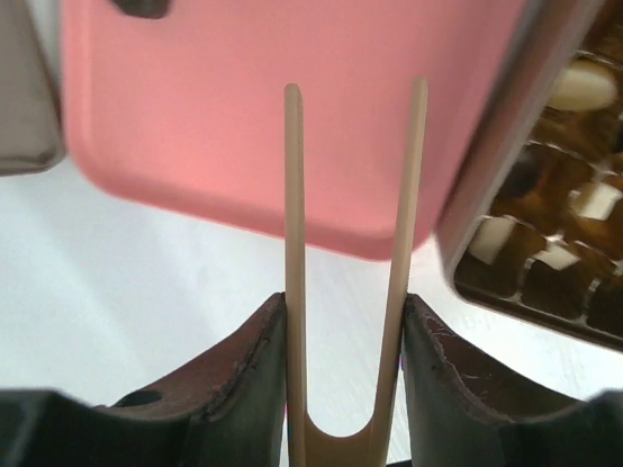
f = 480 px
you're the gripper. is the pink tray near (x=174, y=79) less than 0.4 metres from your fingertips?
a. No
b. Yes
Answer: b.
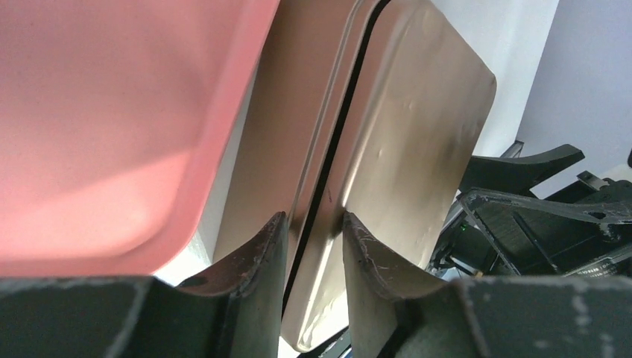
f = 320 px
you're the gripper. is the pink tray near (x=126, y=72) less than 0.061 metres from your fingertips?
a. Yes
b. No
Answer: b.
